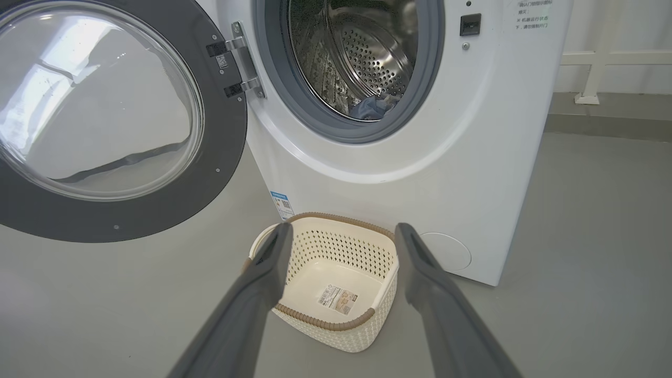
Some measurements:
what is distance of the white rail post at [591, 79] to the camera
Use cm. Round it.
79 cm

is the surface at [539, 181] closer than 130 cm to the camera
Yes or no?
yes

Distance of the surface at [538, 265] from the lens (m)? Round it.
0.50 m

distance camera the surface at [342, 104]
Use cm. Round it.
66 cm

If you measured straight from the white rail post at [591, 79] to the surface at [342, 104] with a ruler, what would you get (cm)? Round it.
83 cm

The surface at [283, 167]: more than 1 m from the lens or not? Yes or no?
no

